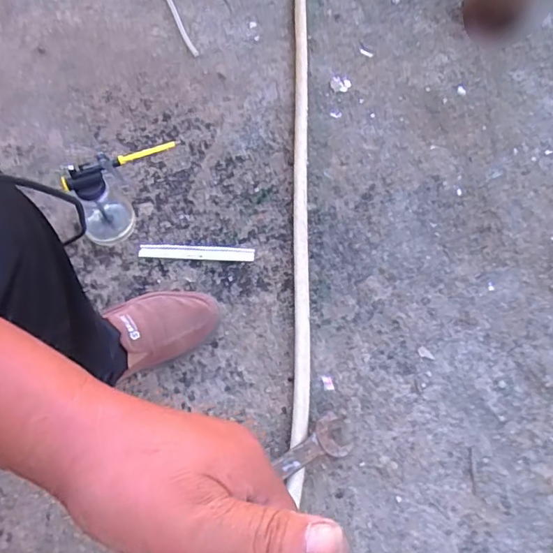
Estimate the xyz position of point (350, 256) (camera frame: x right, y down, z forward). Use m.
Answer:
(0.113, -0.030, 0.783)

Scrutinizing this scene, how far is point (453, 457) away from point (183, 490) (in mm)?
557

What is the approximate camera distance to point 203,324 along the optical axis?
70.4 cm

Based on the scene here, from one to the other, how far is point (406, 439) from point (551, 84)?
628 millimetres

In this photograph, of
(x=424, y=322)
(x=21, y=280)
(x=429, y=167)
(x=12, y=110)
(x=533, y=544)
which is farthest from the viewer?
(x=12, y=110)

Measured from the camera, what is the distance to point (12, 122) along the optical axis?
2.972ft

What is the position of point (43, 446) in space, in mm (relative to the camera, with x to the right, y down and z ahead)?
(-95, 69, 210)

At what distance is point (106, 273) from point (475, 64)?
27.65 inches

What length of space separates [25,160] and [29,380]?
759mm

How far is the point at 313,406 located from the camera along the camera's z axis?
700 mm

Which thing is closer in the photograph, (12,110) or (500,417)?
(500,417)

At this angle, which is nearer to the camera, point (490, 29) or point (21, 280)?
point (21, 280)

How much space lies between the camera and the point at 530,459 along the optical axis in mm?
663

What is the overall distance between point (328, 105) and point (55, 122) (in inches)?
18.92

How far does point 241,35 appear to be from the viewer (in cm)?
93.6

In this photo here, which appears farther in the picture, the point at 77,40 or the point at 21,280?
the point at 77,40

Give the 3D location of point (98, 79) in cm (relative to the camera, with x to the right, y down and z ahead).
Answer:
(-32.5, -36.0, 94.3)

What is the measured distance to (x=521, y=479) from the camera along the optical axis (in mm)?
654

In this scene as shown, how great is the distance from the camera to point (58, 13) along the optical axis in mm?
1014

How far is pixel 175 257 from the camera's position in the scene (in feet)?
2.618

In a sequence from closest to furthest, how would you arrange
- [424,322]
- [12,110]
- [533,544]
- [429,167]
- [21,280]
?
[21,280] < [533,544] < [424,322] < [429,167] < [12,110]

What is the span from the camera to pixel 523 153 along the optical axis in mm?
821

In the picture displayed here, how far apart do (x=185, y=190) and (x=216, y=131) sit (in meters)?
0.123
